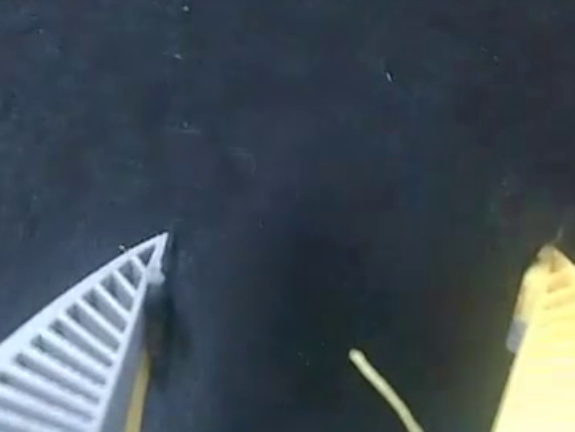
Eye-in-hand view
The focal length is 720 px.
Input: What is the distance between the camera and pixel 365,310, in centimetres? No need to be exact.
Output: approx. 17 cm
Input: Estimate the true distance between pixel 362,297 and pixel 5,82. Give it in centimetres. No need to be exact.
Output: approx. 10 cm
Input: How far from the camera would you say pixel 258,125 is, in centimetres? No need to be exact.
Output: approx. 17 cm
Input: Please report the distance between the lens and pixel 5,82. Give it in centimetres. No need to be exact.
Output: approx. 17 cm
Input: Compute the depth of pixel 72,180 in camera coordinates. Give it in centimetres. No need to be exact.
Output: approx. 17 cm
Input: How far off is pixel 72,59 from whoever took this picture, in centimetres? No need to be exact.
Output: approx. 17 cm
